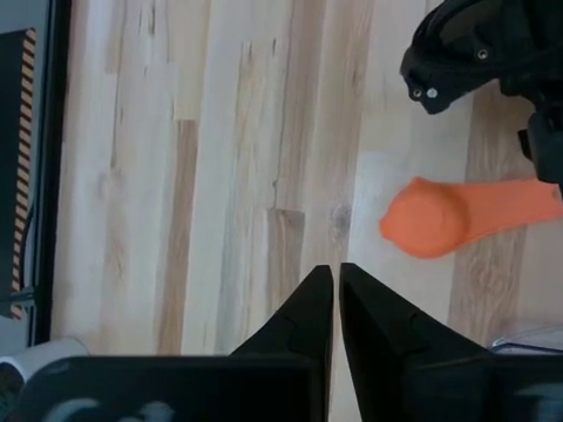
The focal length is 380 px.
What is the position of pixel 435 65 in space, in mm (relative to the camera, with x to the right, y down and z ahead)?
(79, -75, 191)

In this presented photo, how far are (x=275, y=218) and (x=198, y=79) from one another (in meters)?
0.174

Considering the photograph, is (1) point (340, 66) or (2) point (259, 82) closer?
(1) point (340, 66)

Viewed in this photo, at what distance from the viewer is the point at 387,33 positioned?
31.6 centimetres

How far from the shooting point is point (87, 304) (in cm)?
48.9

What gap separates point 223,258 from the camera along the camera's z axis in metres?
0.393

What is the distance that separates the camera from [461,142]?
29.0 centimetres

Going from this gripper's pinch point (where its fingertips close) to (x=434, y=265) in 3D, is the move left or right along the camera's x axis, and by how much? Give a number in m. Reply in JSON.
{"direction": "right", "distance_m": 0.108}

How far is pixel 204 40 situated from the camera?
1.328ft

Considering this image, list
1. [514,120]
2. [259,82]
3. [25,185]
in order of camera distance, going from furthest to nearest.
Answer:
[25,185]
[259,82]
[514,120]

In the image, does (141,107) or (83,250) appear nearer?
(141,107)

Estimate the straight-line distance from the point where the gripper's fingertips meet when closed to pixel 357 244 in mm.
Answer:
226

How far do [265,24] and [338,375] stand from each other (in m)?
0.338

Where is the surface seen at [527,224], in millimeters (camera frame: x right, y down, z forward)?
(180, 10, 269)

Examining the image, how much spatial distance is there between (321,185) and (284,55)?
0.131m

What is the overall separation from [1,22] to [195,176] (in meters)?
2.450

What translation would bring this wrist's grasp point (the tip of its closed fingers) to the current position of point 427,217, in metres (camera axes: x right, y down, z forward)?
(0.094, -0.015, 0.168)

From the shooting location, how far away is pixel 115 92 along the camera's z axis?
1.528ft

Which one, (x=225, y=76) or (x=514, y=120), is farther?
(x=225, y=76)

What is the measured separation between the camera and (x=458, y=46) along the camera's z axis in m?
0.185

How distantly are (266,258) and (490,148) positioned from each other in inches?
8.49

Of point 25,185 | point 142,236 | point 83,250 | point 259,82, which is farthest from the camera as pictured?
point 25,185

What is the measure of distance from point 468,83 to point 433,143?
0.365ft

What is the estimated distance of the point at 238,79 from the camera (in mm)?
385

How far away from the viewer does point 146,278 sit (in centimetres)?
44.3

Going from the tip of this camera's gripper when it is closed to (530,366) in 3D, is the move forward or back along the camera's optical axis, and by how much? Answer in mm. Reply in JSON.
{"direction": "back", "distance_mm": 75}

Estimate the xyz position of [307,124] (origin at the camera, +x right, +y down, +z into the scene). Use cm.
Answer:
(2.5, -7.9, 35.0)
